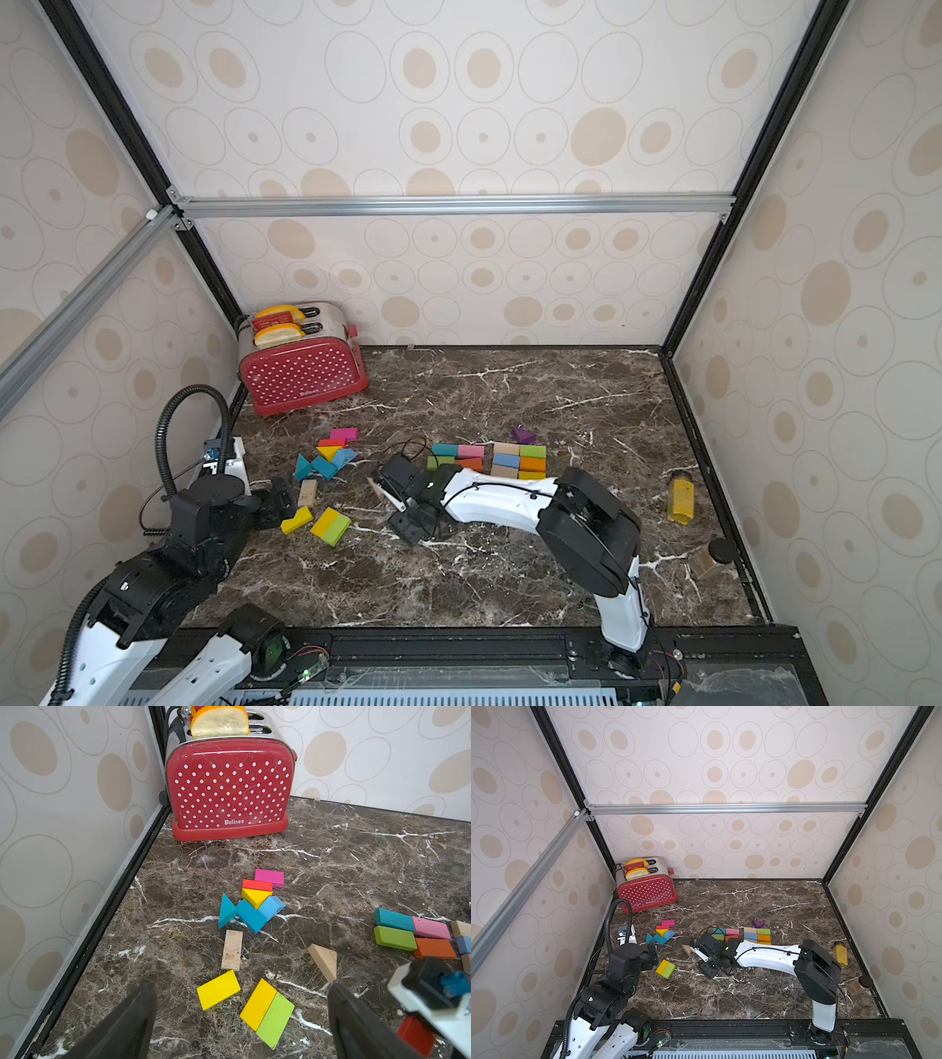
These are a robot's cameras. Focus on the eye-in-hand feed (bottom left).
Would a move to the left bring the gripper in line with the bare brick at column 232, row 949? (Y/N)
Y
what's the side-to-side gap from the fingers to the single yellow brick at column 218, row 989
Measured left/right from the fingertips, the single yellow brick at column 218, row 989 sits 3.1 cm to the left.
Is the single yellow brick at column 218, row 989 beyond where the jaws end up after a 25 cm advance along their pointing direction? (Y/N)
N
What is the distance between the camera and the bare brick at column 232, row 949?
The bare brick at column 232, row 949 sits 32.9 cm from the camera.
